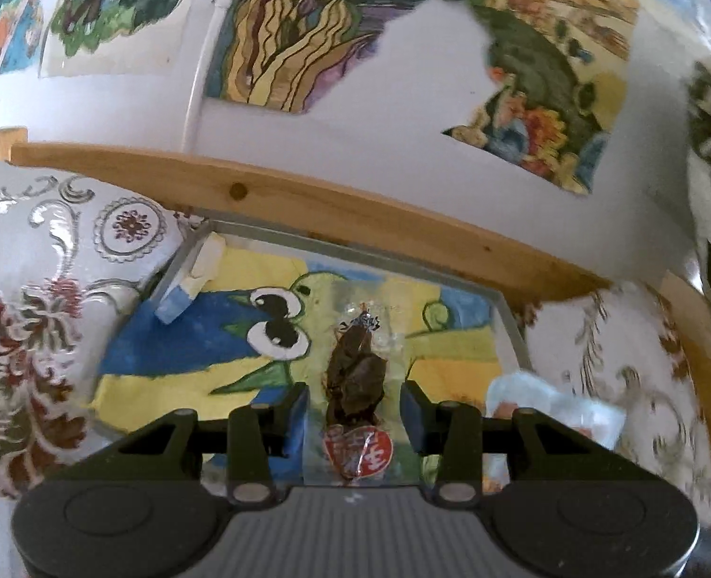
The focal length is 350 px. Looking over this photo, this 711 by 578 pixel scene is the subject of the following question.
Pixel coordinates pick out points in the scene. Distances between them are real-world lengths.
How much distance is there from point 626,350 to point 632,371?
2.6 cm

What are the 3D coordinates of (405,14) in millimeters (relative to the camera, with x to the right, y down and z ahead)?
(58, -319, 312)

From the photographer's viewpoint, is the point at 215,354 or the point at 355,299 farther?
the point at 355,299

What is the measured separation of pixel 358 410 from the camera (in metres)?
0.139

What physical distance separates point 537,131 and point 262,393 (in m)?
0.439

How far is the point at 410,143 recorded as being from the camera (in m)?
0.392

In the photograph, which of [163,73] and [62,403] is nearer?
[62,403]

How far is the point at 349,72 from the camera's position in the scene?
34.8 cm

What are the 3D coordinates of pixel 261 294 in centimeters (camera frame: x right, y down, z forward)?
(-9.2, 0.5, 33.5)

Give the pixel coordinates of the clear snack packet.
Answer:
[358,394]

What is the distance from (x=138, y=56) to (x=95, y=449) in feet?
1.443

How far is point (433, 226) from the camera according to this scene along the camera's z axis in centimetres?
37.2

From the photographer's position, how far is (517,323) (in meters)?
0.379

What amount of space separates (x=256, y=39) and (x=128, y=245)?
0.271 metres

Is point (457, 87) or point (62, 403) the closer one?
point (62, 403)

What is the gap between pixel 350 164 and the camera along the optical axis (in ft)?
1.321

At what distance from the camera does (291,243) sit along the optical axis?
37.2 cm

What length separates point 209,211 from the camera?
0.350m
